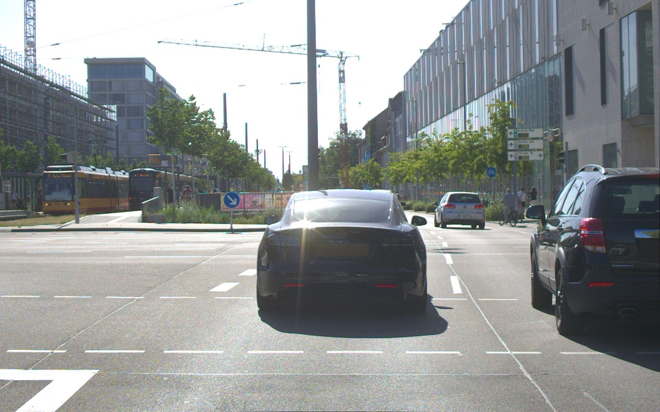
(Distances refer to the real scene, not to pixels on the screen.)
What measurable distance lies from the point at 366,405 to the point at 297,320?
182 inches

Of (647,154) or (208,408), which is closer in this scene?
(208,408)

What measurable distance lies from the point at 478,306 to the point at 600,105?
45850 millimetres

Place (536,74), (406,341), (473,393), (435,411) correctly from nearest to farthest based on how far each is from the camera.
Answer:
(435,411)
(473,393)
(406,341)
(536,74)

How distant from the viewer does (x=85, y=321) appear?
1291 cm

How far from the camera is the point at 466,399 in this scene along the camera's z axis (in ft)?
27.8

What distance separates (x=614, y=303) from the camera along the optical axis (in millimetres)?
10749

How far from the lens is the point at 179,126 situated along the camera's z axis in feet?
178

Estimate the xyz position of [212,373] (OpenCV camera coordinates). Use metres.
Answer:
(-0.94, 1.38, 9.56)

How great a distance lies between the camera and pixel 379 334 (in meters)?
12.1

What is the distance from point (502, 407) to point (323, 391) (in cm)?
140

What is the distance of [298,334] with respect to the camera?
1199cm

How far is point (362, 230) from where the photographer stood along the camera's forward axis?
12.6 metres

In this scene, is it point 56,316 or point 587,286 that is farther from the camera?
point 56,316

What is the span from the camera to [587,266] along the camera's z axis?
35.9 feet

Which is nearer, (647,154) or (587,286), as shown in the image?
(587,286)

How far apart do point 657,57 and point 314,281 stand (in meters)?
41.0

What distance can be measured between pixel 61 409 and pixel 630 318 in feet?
17.6

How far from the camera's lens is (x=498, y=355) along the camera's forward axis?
10570mm

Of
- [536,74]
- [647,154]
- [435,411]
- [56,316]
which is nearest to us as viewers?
[435,411]

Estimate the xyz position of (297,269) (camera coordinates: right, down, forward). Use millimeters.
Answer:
(-324, 715, 12584)

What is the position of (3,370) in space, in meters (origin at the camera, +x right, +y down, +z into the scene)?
(-2.66, 1.38, 9.68)

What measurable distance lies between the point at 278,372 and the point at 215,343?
1717 millimetres
